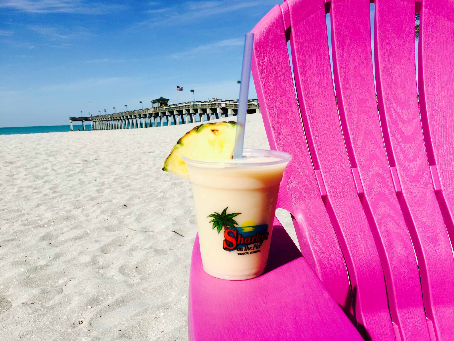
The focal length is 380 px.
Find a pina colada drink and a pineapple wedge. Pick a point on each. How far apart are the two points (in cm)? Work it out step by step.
Pina colada drink: pixel (229, 198), depth ~ 32.7 cm
Pineapple wedge: pixel (202, 146), depth ~ 35.7 cm
Difference across the image ~ 5.3 cm
Depth difference = 35.7 - 32.7 = 3.0 cm
Total distance = sqrt(difference across the image**2 + depth difference**2) = sqrt(5.3**2 + 3.0**2) = 6.1 cm
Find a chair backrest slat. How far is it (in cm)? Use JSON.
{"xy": [300, 164], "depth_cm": 53.4}
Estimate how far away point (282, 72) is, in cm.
54.1
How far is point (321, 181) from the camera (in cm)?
53.5
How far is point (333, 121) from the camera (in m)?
0.562
